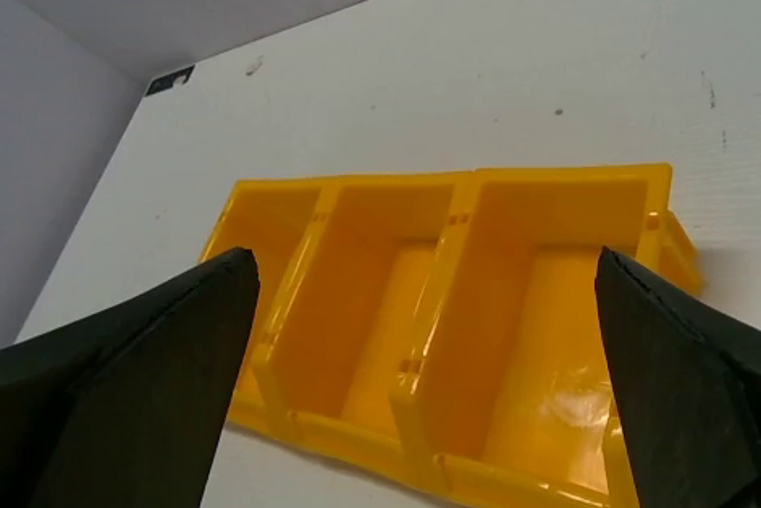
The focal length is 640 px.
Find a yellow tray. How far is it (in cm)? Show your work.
Pixel: (425, 350)
Edge pixels: (408, 485), (471, 172)
Span in the image = √((471 − 408)² + (485 − 172)²) = 319 px
Physical span ≈ 18.1 cm
Depth = focal length × physical span / span in the image = 640 × 18.1 / 319 = 36.3 cm
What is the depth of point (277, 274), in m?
0.542
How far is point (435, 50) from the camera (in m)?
0.609
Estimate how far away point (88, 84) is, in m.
0.928
